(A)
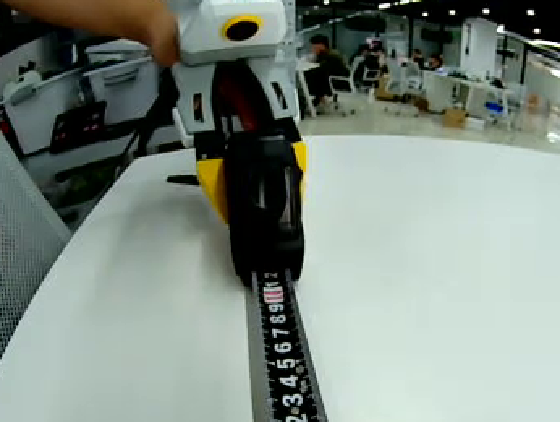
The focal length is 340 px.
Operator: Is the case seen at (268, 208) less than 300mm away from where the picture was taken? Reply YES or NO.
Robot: YES.
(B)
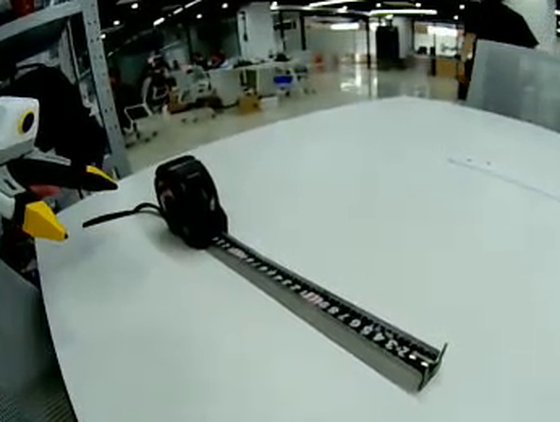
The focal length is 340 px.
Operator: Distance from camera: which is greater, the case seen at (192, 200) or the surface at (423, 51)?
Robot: surface at (423, 51)
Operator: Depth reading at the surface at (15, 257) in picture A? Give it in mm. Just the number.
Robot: 241
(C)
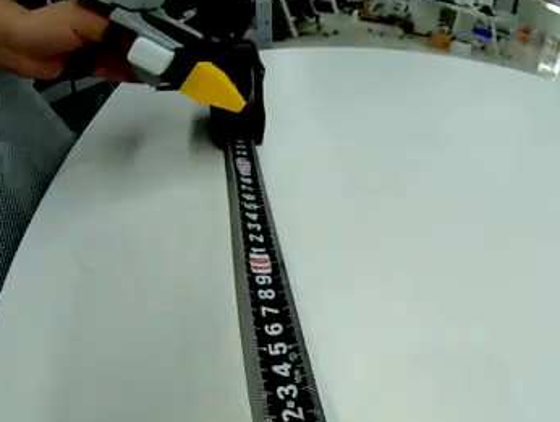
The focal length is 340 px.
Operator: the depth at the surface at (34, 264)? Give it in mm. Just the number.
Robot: 195
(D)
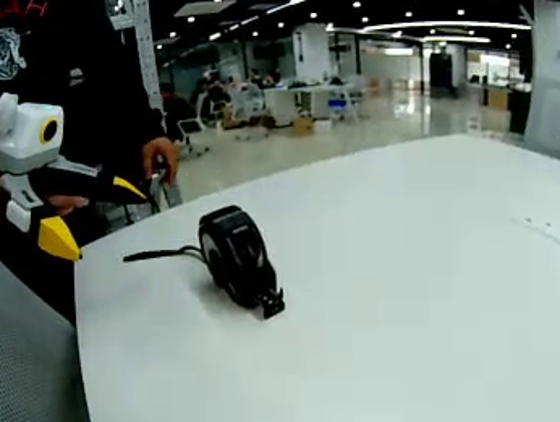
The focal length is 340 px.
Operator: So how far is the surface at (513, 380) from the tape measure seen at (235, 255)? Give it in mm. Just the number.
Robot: 265
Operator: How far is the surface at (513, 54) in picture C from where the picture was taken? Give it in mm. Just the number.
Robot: 3551
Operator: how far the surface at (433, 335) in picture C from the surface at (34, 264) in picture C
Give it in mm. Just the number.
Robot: 252
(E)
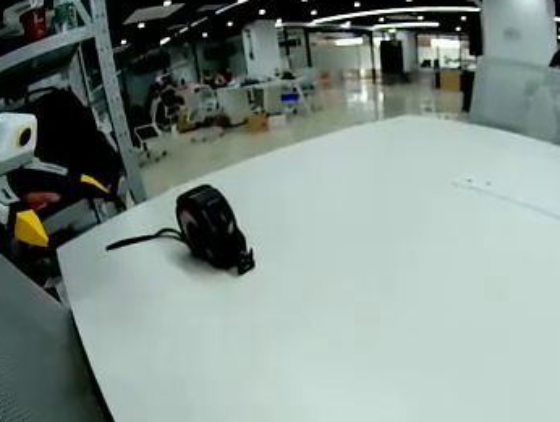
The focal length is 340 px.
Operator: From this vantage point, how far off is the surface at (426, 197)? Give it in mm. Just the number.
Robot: 434
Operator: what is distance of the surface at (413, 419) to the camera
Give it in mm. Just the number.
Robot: 171
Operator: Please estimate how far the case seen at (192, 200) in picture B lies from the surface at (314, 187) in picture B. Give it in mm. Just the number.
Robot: 151
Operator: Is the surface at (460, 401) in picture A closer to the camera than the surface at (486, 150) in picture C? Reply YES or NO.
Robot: YES.
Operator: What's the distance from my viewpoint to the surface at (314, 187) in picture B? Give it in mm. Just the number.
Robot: 412
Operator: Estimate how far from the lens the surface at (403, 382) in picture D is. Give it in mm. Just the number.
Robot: 204
